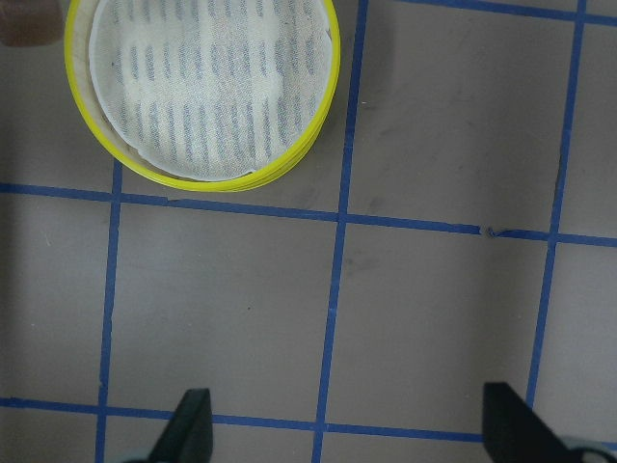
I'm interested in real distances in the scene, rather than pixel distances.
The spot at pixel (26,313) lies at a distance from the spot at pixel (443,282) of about 18.1 inches.
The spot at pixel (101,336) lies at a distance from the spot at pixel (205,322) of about 4.5 inches.
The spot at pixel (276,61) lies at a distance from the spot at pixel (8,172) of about 12.1 inches.
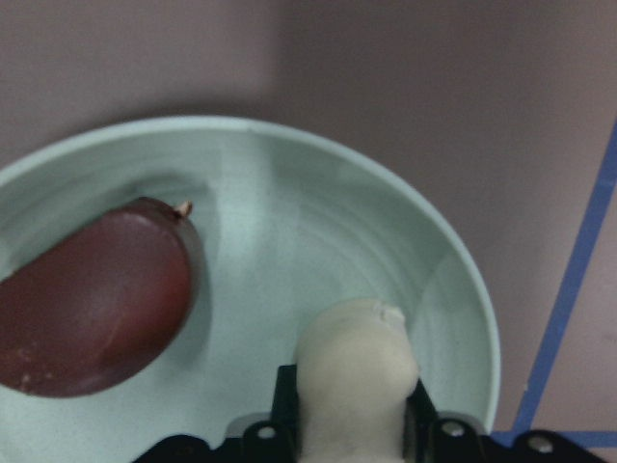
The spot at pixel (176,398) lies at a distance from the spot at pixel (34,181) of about 3.6 inches.
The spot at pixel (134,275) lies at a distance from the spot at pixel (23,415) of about 3.4 inches.
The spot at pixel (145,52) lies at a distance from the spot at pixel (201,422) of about 5.2 inches.
